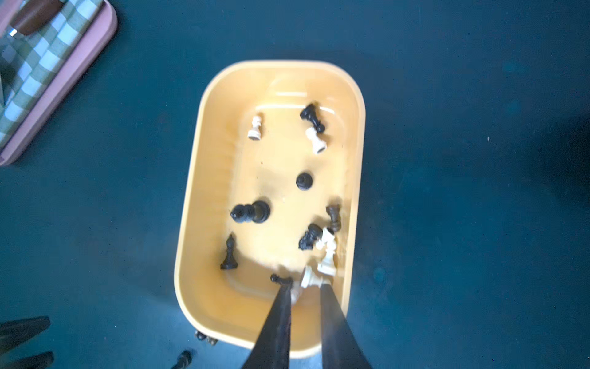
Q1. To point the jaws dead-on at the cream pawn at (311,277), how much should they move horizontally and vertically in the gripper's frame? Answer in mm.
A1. right: 13 millimetres, down: 102 millimetres

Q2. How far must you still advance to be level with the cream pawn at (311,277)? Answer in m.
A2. 0.097 metres

